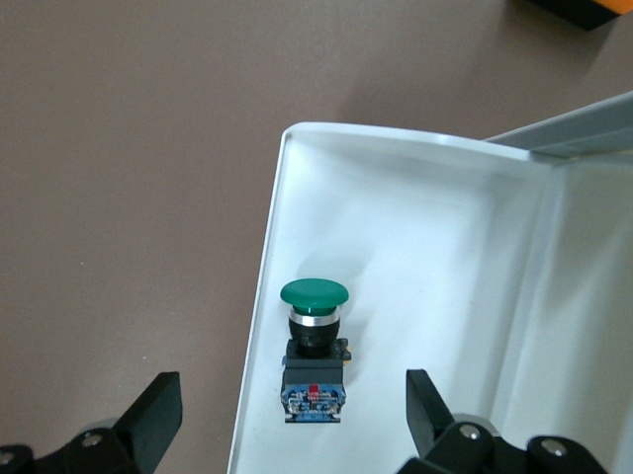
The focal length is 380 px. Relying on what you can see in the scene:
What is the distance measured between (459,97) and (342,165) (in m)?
0.138

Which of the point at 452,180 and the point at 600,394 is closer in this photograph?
the point at 600,394

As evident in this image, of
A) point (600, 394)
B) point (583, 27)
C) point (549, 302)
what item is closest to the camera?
point (600, 394)

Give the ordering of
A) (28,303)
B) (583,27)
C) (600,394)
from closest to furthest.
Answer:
(600,394), (583,27), (28,303)

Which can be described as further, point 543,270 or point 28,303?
point 28,303

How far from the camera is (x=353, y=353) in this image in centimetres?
26.1

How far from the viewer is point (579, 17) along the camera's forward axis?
0.283m

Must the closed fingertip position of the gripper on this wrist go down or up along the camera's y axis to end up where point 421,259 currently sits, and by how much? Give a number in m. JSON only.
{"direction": "up", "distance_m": 0.046}

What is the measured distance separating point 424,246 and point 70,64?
0.304 metres

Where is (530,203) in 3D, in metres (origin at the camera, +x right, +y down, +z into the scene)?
(0.127, -0.021, 0.227)

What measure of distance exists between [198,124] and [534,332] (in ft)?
0.922

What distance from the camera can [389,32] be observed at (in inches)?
11.72

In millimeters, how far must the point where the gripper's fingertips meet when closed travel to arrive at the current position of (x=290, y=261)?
95

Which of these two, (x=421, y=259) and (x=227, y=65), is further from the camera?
(x=227, y=65)

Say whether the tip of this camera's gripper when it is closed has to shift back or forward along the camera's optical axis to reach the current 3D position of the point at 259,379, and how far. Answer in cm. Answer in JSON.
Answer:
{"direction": "forward", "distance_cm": 9.9}

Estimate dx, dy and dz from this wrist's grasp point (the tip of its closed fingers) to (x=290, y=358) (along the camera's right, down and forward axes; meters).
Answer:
(-0.005, 0.010, 0.057)

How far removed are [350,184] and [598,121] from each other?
12.9 cm

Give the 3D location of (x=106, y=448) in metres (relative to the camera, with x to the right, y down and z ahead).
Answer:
(-0.056, 0.055, 0.099)

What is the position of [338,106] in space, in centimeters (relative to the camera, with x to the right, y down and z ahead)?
(1.6, -10.6, 30.6)

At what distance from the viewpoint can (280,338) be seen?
0.838 feet

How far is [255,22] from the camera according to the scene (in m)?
0.295

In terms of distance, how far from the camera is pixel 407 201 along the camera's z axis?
0.245 meters

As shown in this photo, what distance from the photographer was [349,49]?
0.983 feet

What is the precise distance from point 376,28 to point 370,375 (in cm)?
26.2

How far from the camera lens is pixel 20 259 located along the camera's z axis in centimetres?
32.0

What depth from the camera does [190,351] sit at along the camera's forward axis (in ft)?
1.101

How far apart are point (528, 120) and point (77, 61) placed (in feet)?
1.188
